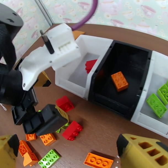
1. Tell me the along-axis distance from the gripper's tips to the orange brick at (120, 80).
20.6 cm.
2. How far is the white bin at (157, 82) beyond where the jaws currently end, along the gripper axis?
17.4 cm.
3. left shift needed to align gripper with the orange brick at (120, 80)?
No.
